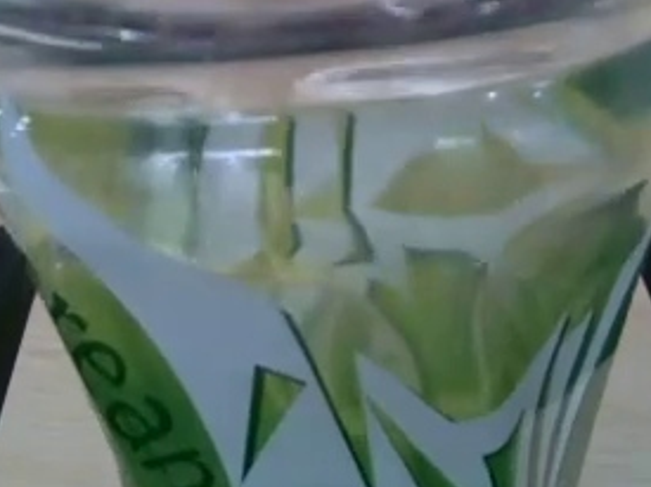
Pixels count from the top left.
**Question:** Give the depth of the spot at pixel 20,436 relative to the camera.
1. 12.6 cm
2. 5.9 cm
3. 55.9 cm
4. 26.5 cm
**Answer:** 4.

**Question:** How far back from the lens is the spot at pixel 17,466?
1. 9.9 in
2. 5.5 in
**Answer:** 1.

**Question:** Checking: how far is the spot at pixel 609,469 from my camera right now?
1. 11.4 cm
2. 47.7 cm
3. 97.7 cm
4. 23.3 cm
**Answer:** 4.

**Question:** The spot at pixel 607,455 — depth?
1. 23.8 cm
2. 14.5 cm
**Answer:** 1.

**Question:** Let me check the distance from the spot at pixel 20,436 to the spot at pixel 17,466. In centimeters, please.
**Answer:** 1.6 cm.

